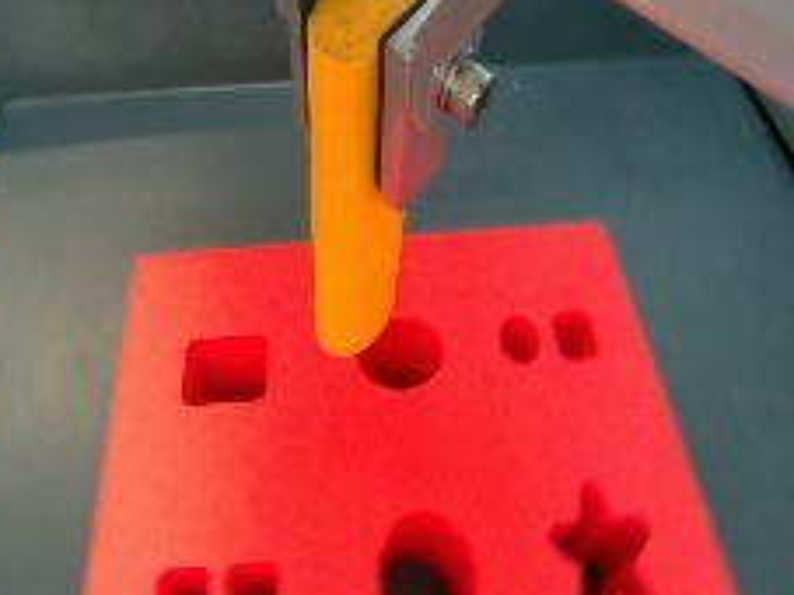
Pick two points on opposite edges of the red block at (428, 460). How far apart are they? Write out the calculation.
True size: about 22.8 cm
Endpoints: (106, 460), (683, 460)
Apparent size = 683 - 106 = 577 px
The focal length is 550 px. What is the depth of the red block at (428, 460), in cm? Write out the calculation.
Distance from the camera = focal length * true size / apparent size = 550 * 22.8 / 577 = 21.7 cm
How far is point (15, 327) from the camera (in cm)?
29.8
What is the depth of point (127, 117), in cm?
37.7
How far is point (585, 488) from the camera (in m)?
0.212
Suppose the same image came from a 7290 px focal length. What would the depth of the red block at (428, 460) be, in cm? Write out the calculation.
Distance from the camera = focal length * true size / apparent size = 7290 * 22.8 / 577 = 288.1 cm
